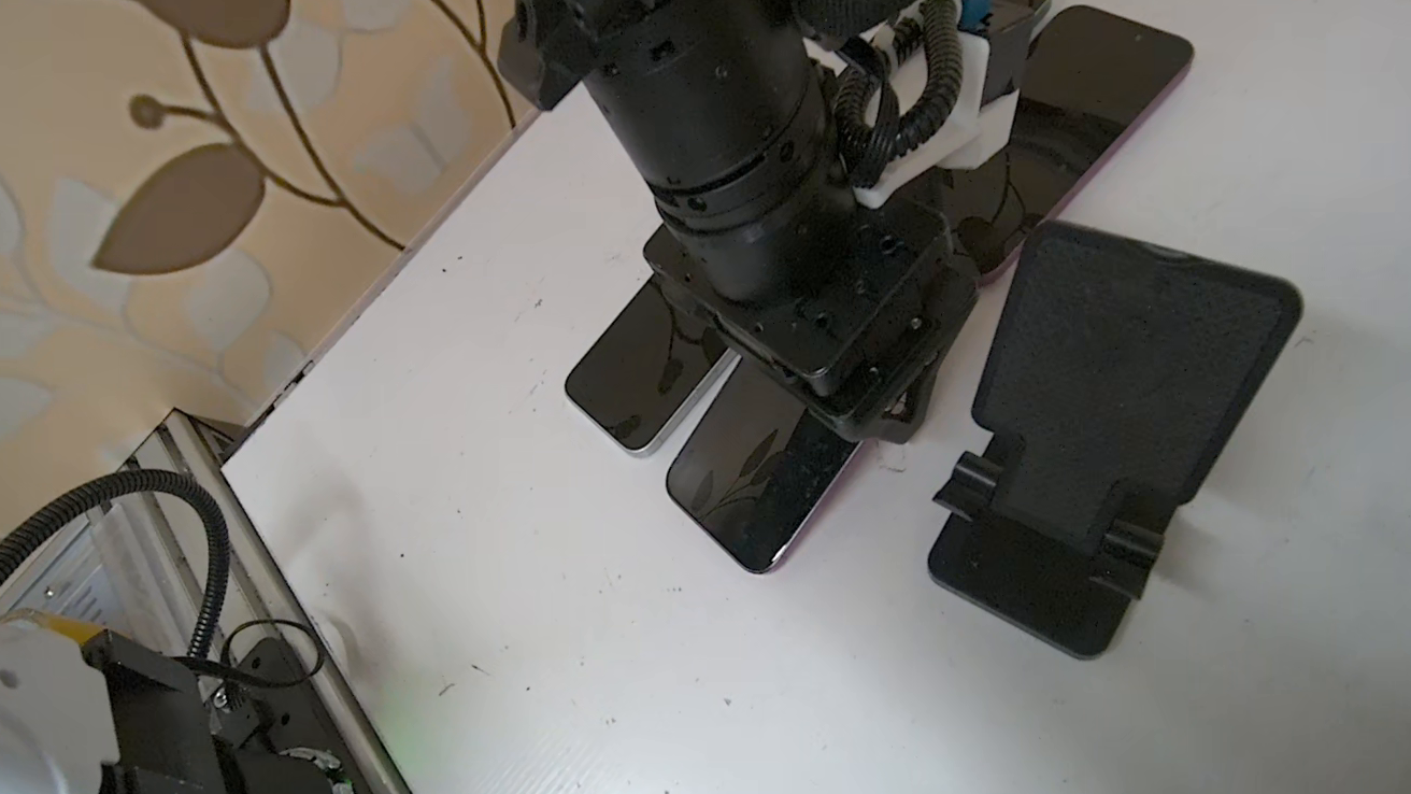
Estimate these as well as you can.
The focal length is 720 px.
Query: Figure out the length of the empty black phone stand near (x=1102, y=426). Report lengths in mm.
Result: I'd guess 137 millimeters.
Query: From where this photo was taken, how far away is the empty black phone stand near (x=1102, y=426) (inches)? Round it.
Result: 9 inches from the camera.
